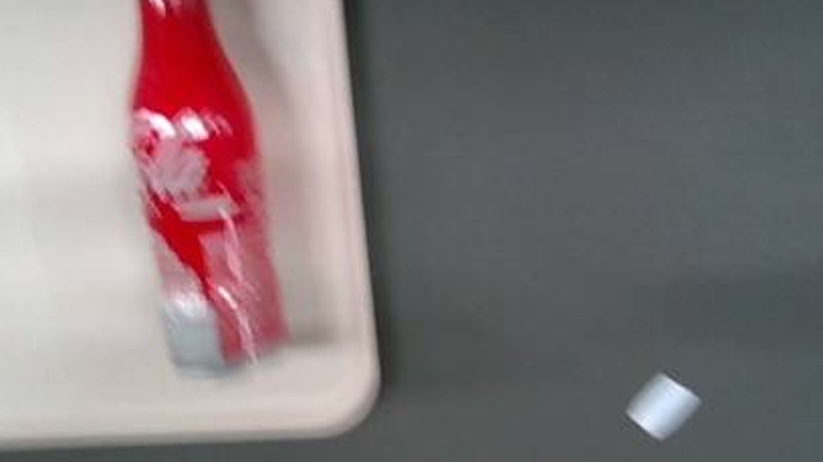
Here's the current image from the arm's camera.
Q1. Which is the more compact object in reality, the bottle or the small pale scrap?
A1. small pale scrap

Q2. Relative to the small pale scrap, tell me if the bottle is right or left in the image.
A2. left

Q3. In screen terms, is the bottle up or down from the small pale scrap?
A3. up

